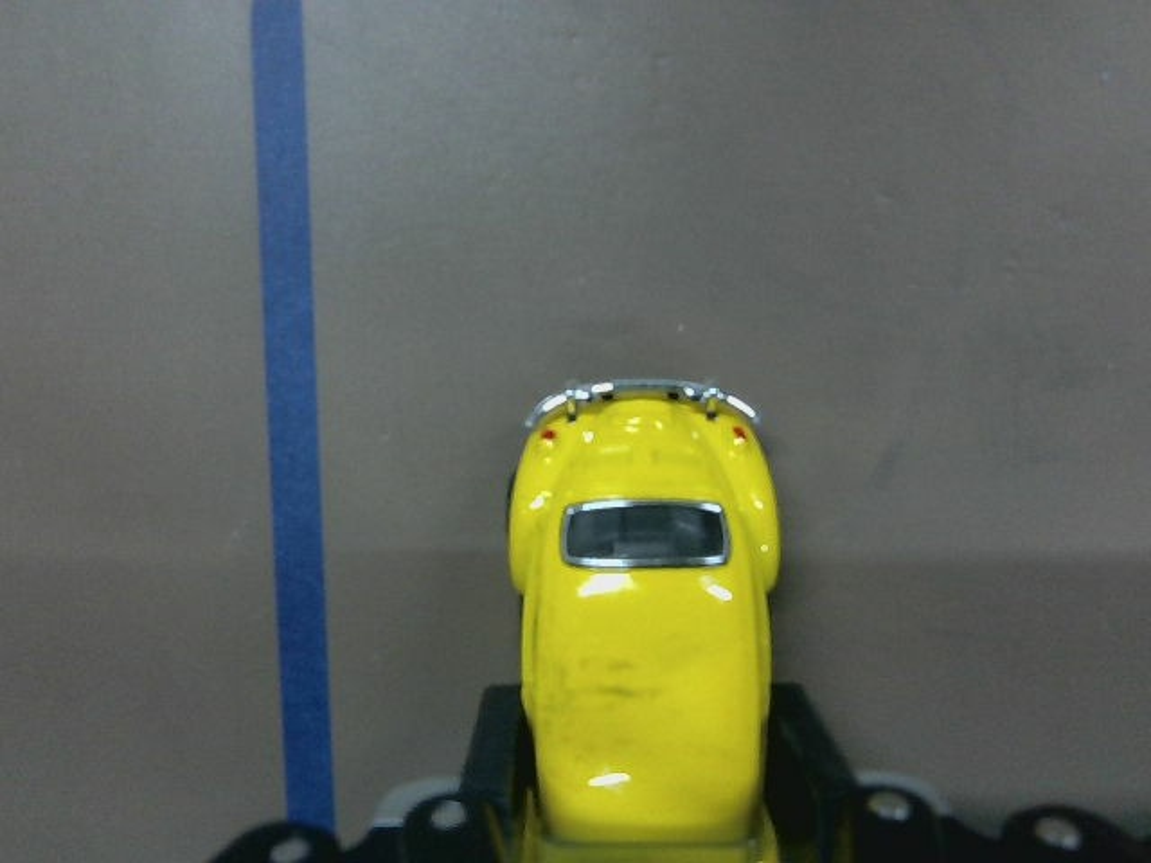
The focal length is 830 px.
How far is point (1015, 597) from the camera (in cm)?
15.9
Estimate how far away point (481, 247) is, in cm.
15.9
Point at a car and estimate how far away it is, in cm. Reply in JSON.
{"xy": [641, 504], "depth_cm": 13.5}
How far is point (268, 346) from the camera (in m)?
0.163
